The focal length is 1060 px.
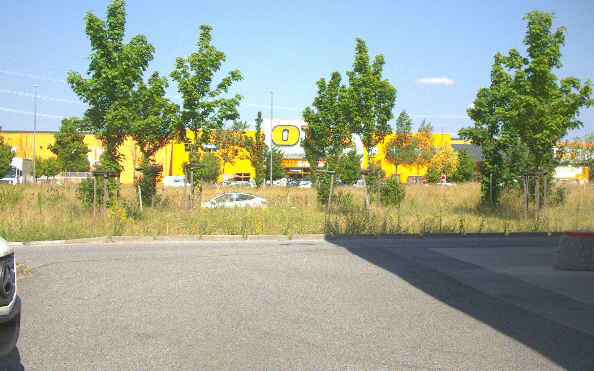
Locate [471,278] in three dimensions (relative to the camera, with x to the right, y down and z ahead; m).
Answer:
(2.66, 1.46, 16.00)

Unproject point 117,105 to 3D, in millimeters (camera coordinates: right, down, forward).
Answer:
(-5119, -2182, 30602)

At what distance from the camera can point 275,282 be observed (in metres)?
15.3

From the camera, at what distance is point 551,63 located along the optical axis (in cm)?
3128

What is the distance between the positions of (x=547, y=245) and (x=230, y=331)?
14.1 metres

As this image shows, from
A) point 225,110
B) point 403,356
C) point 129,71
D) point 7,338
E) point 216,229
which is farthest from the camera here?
point 225,110

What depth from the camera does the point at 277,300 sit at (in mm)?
13148

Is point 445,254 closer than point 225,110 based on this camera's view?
Yes

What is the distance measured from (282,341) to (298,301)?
11.0 feet

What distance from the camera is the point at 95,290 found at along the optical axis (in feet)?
46.6

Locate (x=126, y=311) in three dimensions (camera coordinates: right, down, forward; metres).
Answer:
(-1.92, 1.46, 12.06)

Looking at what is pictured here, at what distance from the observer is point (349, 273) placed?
54.6 feet

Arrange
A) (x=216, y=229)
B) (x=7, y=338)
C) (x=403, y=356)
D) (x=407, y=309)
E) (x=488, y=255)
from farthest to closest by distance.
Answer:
(x=216, y=229), (x=488, y=255), (x=407, y=309), (x=403, y=356), (x=7, y=338)

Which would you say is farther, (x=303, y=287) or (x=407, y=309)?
(x=303, y=287)

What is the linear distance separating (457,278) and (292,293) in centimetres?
305

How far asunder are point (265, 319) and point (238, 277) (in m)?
4.65

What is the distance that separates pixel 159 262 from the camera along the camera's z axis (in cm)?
1962

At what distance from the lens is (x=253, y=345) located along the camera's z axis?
373 inches

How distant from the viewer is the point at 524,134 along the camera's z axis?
38538 mm

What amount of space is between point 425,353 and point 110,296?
5401 millimetres

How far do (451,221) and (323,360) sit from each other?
851 inches

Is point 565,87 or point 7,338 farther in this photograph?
point 565,87

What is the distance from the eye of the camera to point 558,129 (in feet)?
105
